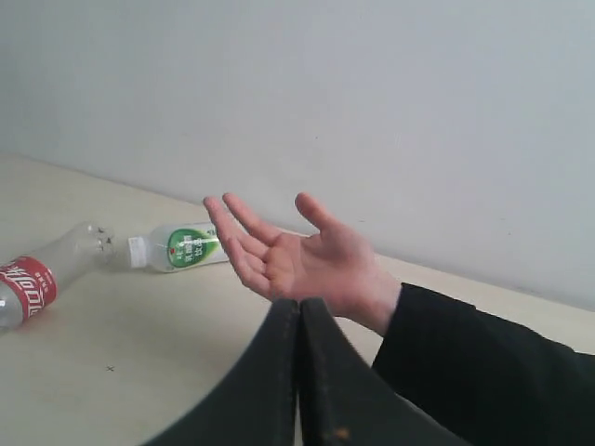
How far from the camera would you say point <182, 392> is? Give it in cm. ~44.2cm
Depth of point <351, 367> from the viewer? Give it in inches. ~3.3in
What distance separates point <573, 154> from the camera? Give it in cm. ~59.7cm
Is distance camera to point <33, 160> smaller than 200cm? Yep
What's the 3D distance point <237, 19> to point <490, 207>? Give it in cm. ~45.3cm
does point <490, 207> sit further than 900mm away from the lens Nope
